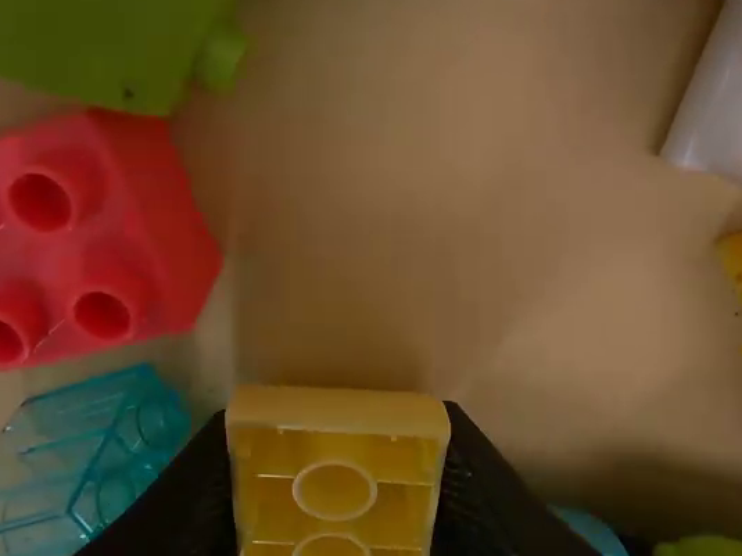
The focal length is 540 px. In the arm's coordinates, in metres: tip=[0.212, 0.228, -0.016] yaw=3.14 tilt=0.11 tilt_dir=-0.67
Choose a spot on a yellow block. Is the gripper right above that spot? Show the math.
Yellow block: at (336, 490)
Where the gripper would land: (339, 436)
Gap right in the image ≈ 0.001 m
Gap up in the image ≈ -0.001 m
Image right, in the arm's axes = (cos(yaw), sin(yaw)) = (cos(3.14), sin(3.14)) = (-1.000, 0.002)
Image up, in the arm's axes = (-sin(yaw), cos(yaw)) = (-0.002, -1.000)
Move = gap right × image right + gap up × image up = 0.001 × (-1.000, 0.002) + (-0.001) × (-0.002, -1.000) = (-0.001, 0.001) m
Target = tip + move = (0.212, 0.228) + (-0.001, 0.001) = (0.211, 0.229) m
Distance to move = √((-0.001)² + 0.001²) = 0.001 m
Lined up (within 0.02 m)? 0.001 < 0.02, so yes
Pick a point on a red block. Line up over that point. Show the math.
Red block: at (68, 235)
Where the gripper would land: (339, 436)
Gap right in the image ≈ -0.033 m
Gap up in the image ≈ 0.042 m
Image right, in the arm's axes = (cos(yaw), sin(yaw)) = (cos(3.14), sin(3.14)) = (-1.000, 0.002)
Image up, in the arm's axes = (-sin(yaw), cos(yaw)) = (-0.002, -1.000)
Move = gap right × image right + gap up × image up = -0.033 × (-1.000, 0.002) + 0.042 × (-0.002, -1.000) = (0.033, -0.042) m
Target = tip + move = (0.212, 0.228) + (0.033, -0.042) = (0.245, 0.186) m
Distance to move = √(0.033² + (-0.042)²) = 0.053 m
Already lined up (within 0.02 m)? 0.053 ≥ 0.02, so no
